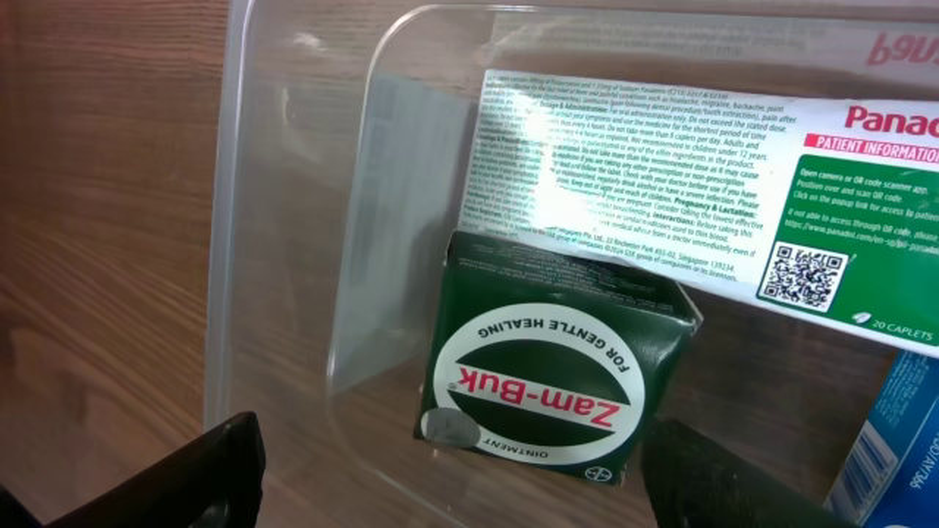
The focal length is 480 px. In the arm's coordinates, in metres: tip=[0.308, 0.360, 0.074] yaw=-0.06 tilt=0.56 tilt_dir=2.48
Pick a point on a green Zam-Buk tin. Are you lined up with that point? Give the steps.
Green Zam-Buk tin: at (565, 329)
Where the gripper would land: (576, 333)
Offset right in the picture: about 0.010 m, after correcting for the viewing angle (in raw pixels, the point is left of the landing spot)
Offset up in the picture: about 0.016 m
Picture right, in the arm's axes = (cos(yaw), sin(yaw)) = (cos(-0.06), sin(-0.06)) = (0.998, -0.060)
Picture up, in the arm's axes = (-sin(yaw), cos(yaw)) = (0.060, 0.998)
Move = offset right * picture right + offset up * picture up = 0.010 * (0.998, -0.060) + 0.016 * (0.060, 0.998) = (0.011, 0.015) m
Goal = tip + move = (0.308, 0.360) + (0.011, 0.015) = (0.319, 0.375) m
Distance to move = sqrt(0.011^2 + 0.015^2) = 0.019 m
Lined up (within 0.02 m)? 0.019 < 0.02, so yes
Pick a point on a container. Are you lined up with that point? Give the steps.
Container: at (341, 170)
Where the gripper would land: (576, 333)
Offset right in the picture: about -0.107 m
Offset up in the picture: about 0.061 m
Picture right, in the arm's axes = (cos(yaw), sin(yaw)) = (cos(-0.06), sin(-0.06)) = (0.998, -0.060)
Picture up, in the arm's axes = (-sin(yaw), cos(yaw)) = (0.060, 0.998)
Move = offset right * picture right + offset up * picture up = -0.107 * (0.998, -0.060) + 0.061 * (0.060, 0.998) = (-0.103, 0.067) m
Goal = tip + move = (0.308, 0.360) + (-0.103, 0.067) = (0.205, 0.427) m
Distance to move = sqrt((-0.103)^2 + 0.067^2) = 0.123 m
Lined up (within 0.02 m)? 0.123 >= 0.02, so no
